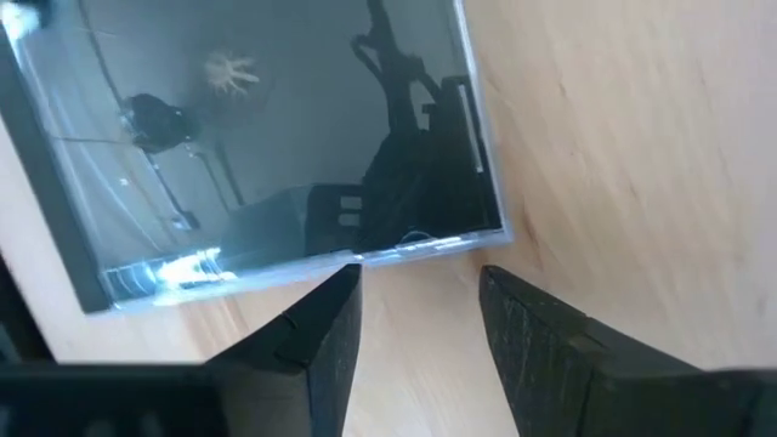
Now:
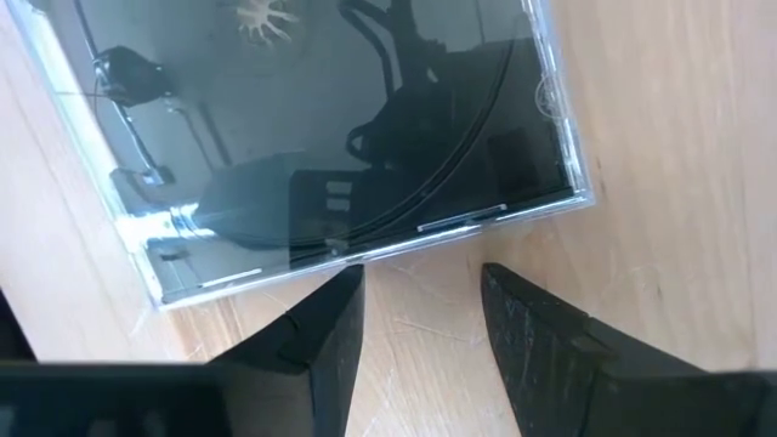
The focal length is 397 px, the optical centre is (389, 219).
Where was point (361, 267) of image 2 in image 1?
on the gripper
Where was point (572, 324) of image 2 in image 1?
on the gripper
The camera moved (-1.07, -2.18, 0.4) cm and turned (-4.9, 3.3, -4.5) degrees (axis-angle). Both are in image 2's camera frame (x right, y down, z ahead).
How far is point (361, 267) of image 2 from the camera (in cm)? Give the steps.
Match in image 1: it moves with the camera, so can't triangulate
Depth ~ 9.9 cm
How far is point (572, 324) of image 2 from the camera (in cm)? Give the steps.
Match in image 1: it moves with the camera, so can't triangulate
Depth ~ 6.9 cm
